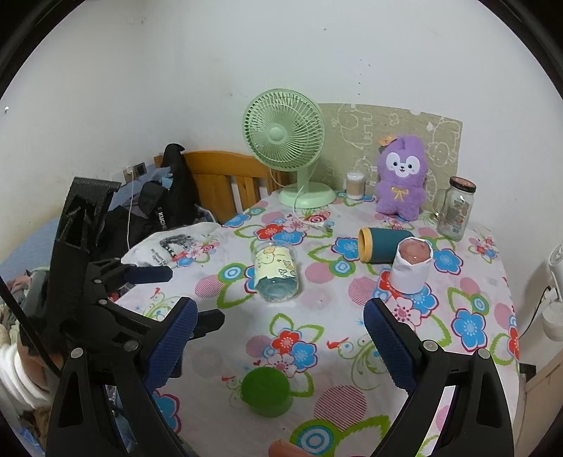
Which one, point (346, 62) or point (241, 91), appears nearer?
point (346, 62)

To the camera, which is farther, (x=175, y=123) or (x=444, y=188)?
(x=175, y=123)

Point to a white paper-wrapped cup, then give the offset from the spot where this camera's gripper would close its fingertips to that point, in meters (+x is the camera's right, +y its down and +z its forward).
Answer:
(411,264), offset (0.190, -0.001, 0.143)

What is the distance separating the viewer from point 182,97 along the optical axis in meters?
0.822

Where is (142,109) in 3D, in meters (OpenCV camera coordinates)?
(-0.929, -0.882, 1.041)

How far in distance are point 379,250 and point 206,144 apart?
35.12 inches

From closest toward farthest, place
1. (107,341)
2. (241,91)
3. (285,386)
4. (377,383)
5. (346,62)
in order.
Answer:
(107,341) < (285,386) < (377,383) < (346,62) < (241,91)

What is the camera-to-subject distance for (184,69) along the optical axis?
71.8 centimetres

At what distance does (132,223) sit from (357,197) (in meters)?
1.004

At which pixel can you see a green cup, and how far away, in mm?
(266, 391), 174 mm

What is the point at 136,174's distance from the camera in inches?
43.81

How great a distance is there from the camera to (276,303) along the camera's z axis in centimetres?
32.5

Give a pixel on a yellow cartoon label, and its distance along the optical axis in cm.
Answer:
[274,262], 31.1 cm

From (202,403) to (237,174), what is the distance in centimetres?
81.2

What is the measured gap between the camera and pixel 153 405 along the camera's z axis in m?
0.040

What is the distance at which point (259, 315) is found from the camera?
1.014 feet

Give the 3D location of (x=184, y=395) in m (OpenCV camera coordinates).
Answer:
(-0.120, 0.194, 0.200)

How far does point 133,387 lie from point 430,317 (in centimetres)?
35.4

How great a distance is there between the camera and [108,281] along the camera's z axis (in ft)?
0.480

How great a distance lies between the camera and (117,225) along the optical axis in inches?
35.68
